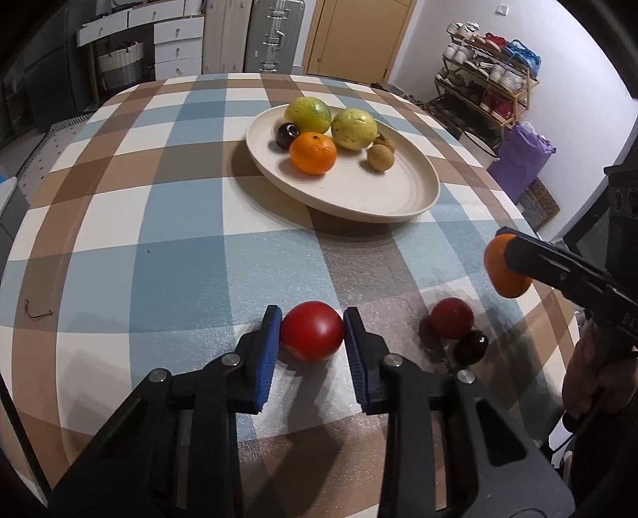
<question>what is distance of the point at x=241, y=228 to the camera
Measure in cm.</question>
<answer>~17.5 cm</answer>
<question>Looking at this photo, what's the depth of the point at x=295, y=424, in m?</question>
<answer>~0.106 m</answer>
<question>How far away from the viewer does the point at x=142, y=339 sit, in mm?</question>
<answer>~113 mm</answer>
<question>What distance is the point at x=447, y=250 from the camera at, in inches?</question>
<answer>~8.1 in</answer>
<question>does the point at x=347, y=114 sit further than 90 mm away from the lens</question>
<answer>yep</answer>
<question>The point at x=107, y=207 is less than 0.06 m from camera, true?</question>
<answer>nope</answer>
